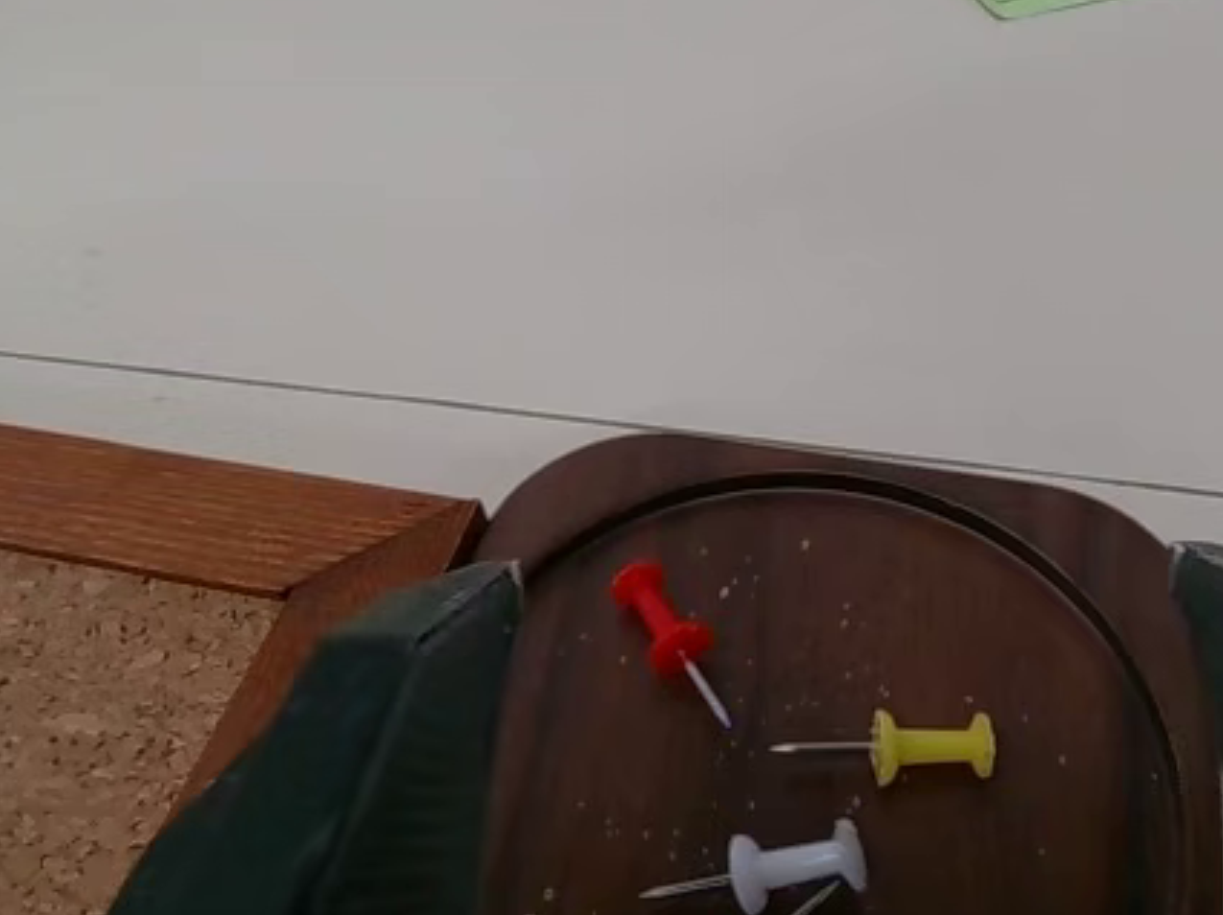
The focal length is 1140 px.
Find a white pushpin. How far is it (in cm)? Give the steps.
Pixel: (758, 873)
Opposite edges: (646, 899), (862, 848)
Size in pixels = sqrt((862 - 646)**2 + (899 - 848)**2) = 222 px
True size ~ 2.5 cm
Distance from the camera = focal length * true size / size in pixels = 1140 * 2.5 / 222 = 12.8 cm
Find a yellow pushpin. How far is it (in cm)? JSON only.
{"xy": [899, 746], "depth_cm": 13.6}
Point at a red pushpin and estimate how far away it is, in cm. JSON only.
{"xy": [680, 643], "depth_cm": 14.4}
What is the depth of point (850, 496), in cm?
15.9
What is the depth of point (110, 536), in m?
0.153
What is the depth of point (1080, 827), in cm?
13.0
